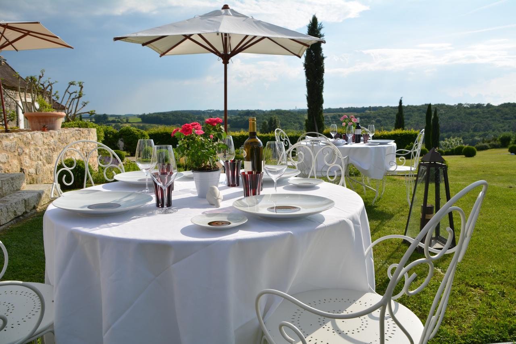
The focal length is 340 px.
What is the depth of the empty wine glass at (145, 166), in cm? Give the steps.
Opposite edges: (145, 139), (143, 192)
Actual span ≈ 28.9 cm
Apparent span = sqrt((145 - 143)^2 + (192 - 139)^2) = 53 px
Depth = focal length * actual span / apparent span = 340 * 28.9 / 53 = 185.4 cm
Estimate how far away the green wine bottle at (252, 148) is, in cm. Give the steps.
Opposite edges: (253, 117), (253, 171)
Actual span ≈ 32.8 cm
Apparent span = 171 - 117 = 54 px
Depth = focal length * actual span / apparent span = 340 * 32.8 / 54 = 206.5 cm
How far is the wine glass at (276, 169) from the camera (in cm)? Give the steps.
Opposite edges: (275, 141), (275, 192)
Actual span ≈ 28.8 cm
Apparent span = 192 - 141 = 51 px
Depth = focal length * actual span / apparent span = 340 * 28.8 / 51 = 192.0 cm
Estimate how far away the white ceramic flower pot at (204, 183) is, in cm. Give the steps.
Opposite edges: (205, 170), (205, 198)
Actual span ≈ 15.3 cm
Apparent span = 198 - 170 = 28 px
Depth = focal length * actual span / apparent span = 340 * 15.3 / 28 = 185.8 cm
